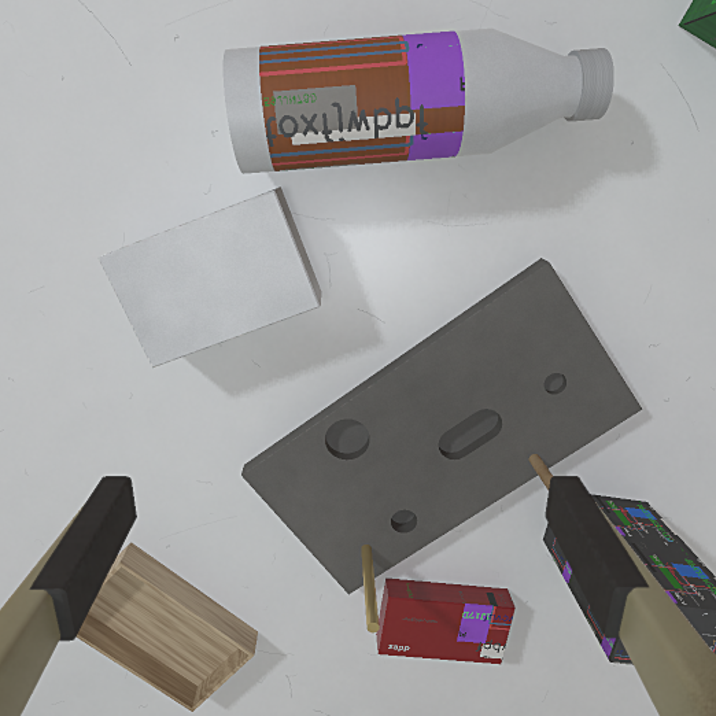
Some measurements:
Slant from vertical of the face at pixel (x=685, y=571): 0°
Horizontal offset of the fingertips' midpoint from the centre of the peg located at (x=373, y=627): 15.7 cm
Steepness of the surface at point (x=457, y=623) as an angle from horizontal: 0°
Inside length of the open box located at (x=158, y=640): 9.8 cm
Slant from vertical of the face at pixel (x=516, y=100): 64°
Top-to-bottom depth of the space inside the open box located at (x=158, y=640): 1.7 cm
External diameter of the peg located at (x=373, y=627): 0.6 cm
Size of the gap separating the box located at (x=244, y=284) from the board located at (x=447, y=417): 5.6 cm
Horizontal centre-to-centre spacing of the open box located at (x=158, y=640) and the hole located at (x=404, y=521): 16.9 cm
